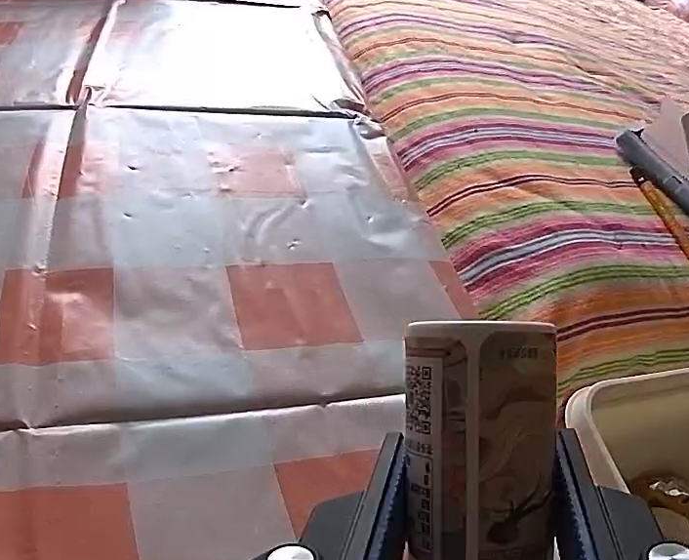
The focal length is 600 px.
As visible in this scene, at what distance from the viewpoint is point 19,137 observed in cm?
33.5

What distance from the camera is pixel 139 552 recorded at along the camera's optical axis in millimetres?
182

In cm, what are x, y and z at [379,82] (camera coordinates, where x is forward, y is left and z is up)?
(56.3, -2.8, 19.2)

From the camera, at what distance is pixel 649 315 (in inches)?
14.24

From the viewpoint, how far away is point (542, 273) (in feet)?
1.200

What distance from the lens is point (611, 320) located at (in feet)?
1.152

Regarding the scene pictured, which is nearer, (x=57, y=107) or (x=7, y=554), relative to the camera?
(x=7, y=554)

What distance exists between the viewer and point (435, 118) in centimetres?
49.8

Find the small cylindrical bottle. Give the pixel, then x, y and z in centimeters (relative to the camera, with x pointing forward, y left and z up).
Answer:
(477,540), at (9.1, -2.1, -4.3)

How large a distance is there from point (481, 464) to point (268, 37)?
1.682ft

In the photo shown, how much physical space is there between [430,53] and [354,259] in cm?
36.4

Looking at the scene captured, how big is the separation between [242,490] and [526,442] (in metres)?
0.144

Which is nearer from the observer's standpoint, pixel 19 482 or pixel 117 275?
pixel 19 482

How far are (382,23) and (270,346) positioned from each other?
0.512 meters

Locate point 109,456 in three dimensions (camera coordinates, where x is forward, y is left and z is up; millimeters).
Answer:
(207, 91, -64)

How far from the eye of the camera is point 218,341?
0.259 metres

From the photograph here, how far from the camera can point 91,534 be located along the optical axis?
18.2 centimetres

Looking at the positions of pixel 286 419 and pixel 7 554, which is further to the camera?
pixel 286 419
